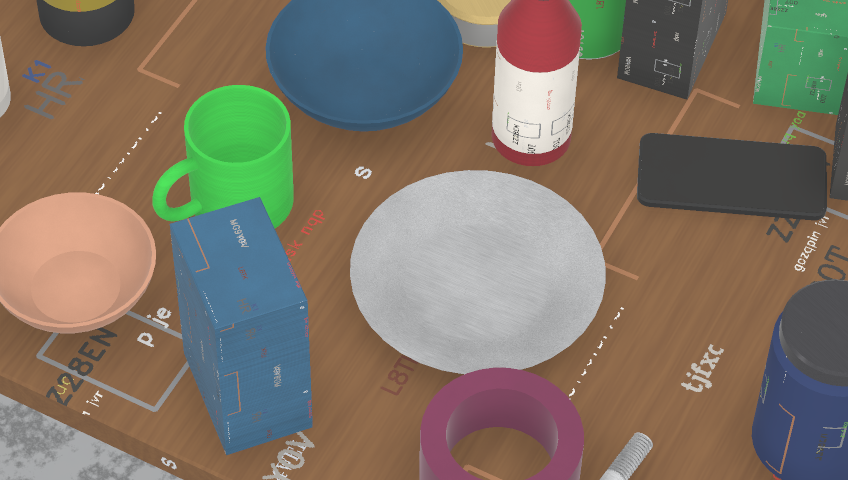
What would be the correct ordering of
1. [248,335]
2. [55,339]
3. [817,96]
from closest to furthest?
1. [248,335]
2. [55,339]
3. [817,96]

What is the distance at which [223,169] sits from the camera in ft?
5.721

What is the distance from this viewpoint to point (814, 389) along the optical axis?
158.5 centimetres

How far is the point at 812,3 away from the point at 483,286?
33.3cm

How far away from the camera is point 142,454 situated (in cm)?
171.4

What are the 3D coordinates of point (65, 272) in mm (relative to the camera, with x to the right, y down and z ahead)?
(-262, 24, 1780)

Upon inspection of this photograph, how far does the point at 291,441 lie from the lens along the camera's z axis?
1699mm

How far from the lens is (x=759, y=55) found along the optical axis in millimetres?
1897

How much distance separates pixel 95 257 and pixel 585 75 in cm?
41.2

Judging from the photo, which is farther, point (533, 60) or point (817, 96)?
point (817, 96)

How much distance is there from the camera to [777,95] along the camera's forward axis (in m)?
1.881

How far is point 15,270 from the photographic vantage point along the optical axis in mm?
1770

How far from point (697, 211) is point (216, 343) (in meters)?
0.428

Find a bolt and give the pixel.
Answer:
(629, 458)

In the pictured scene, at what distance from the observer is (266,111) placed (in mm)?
1797

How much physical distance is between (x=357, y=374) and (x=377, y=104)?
0.820 feet

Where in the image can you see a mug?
(233,139)

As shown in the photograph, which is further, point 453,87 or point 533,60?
point 453,87

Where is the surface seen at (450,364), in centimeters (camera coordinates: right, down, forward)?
(1.9, 8.8, 172.0)
